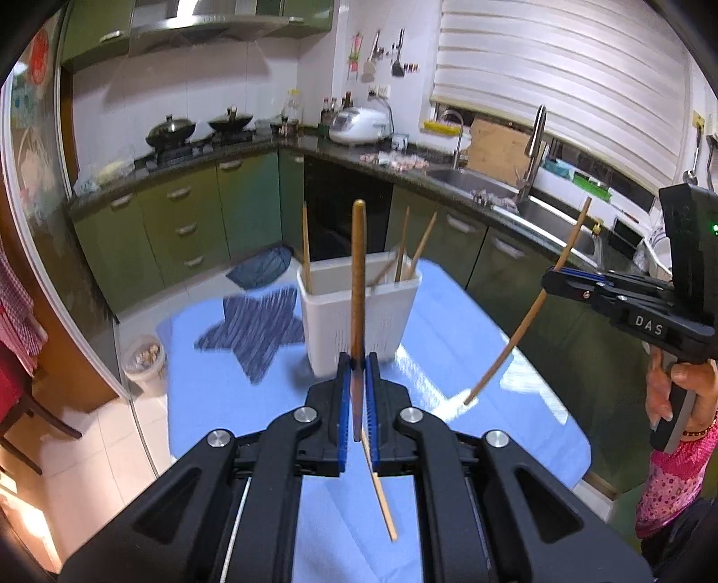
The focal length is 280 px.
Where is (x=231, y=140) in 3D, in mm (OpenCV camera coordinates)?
(-769, -947, 1377)

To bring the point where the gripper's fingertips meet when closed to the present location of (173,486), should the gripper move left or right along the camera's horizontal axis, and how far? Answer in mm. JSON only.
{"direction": "left", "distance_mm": 44}

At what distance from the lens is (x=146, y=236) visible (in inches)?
45.56

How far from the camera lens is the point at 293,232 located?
1749 mm

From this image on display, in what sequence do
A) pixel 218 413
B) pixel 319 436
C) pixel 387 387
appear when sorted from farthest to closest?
pixel 218 413 → pixel 387 387 → pixel 319 436

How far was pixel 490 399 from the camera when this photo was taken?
1.231 feet

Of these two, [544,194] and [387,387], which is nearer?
[387,387]

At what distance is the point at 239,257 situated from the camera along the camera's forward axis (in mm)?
1737

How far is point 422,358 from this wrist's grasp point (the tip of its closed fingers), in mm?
330

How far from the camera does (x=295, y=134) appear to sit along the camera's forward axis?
1.648 meters

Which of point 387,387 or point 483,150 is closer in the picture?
point 387,387

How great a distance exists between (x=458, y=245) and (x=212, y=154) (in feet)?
4.361

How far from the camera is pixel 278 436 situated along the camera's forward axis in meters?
0.067

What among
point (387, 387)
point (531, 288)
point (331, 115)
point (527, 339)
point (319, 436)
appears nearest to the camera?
point (319, 436)

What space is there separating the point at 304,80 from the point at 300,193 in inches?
43.81

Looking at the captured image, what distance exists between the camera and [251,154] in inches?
53.63

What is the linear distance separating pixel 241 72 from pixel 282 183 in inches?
39.31

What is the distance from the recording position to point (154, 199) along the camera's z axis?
1087mm

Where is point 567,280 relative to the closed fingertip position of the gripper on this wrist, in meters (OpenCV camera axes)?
(0.155, -0.045, 0.028)

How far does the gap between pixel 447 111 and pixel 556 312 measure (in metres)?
1.244

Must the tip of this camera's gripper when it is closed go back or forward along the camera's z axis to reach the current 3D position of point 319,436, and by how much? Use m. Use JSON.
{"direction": "back", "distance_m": 0.058}

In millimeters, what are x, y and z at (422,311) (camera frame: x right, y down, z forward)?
(126, 32, 521)

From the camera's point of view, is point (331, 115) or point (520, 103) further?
point (331, 115)

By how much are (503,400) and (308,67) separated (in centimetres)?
232.9

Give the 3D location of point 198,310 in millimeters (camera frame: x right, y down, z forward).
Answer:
(-306, 31, 472)

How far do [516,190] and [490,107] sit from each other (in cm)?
50.2

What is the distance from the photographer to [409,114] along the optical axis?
1.349 m
